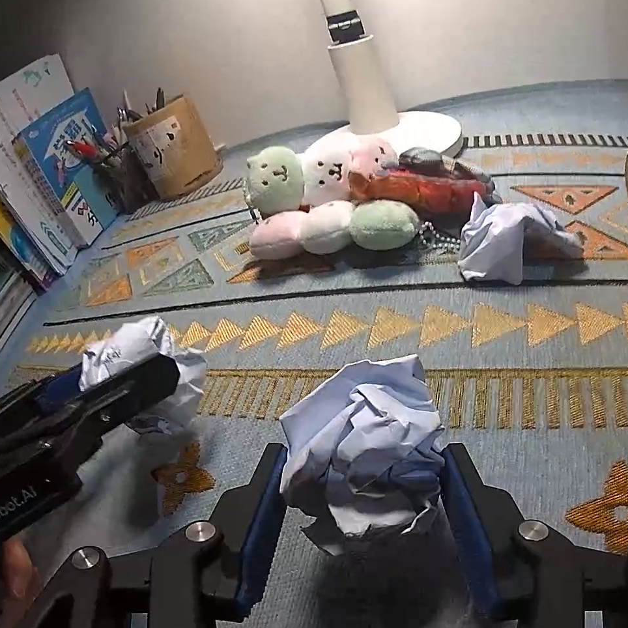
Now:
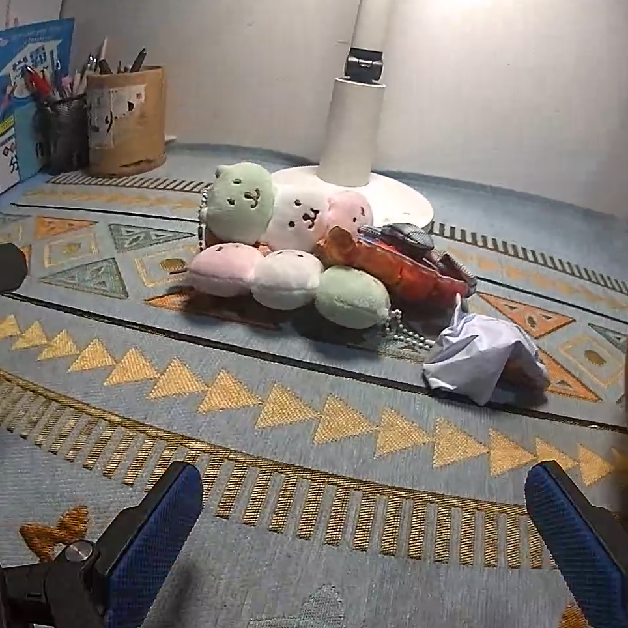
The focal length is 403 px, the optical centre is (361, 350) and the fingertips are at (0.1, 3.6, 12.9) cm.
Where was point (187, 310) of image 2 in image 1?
[261, 277]
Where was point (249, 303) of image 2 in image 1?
[306, 256]
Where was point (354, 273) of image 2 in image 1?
[378, 203]
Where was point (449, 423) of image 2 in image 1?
[487, 306]
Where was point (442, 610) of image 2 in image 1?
[482, 471]
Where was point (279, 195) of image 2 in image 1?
[305, 163]
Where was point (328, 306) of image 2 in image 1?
[360, 237]
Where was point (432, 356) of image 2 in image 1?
[462, 252]
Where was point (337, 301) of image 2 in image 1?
[364, 231]
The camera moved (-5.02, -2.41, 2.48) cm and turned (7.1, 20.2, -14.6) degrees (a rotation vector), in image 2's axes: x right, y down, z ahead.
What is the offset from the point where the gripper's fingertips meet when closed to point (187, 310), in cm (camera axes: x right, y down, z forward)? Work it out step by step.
In image 1: (261, 277)
Lens distortion: too large to triangulate
Depth ≈ 21.7 cm
Right of the camera ≈ -10.1 cm
Down from the camera ≈ -2.4 cm
Offset = (right, down, depth) - fingertips = (-10.1, -2.4, 21.7) - (0.1, 3.6, 12.9) = (-10.2, -6.0, 8.8) cm
If I closed now, would that point be between the fingertips? no
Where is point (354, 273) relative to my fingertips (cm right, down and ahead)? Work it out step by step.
In image 1: (378, 203)
Lens distortion: small
Without the rotation = (378, 203) rotated by (-7.1, -20.2, 14.6) degrees = (266, 244)
Shift in x = 266 - 354 = -88 px
Pixels from centre = 266 - 361 = -95 px
Depth = (focal length * move right - pixels from centre * move ahead) / shift = (403 * (-5.02) - (-95) * 2.48) / (-88) = (-2023.06 - (-235.6)) / (-88) = -1787.46 / (-88) = 20.3 cm
Right of the camera = (x - centre x) * depth / focal length = (354 - 361) * 20.3 / 403 = -0.4 cm
Down from the camera = (y - centre y) * depth / focal length = (273 - 350) * 20.3 / 403 = -3.9 cm
Offset = (right, down, depth) - fingertips = (-0.4, -3.9, 20.3) - (0.1, 3.6, 12.9) = (-0.5, -7.5, 7.4) cm
If I closed now, would that point be between the fingertips? no
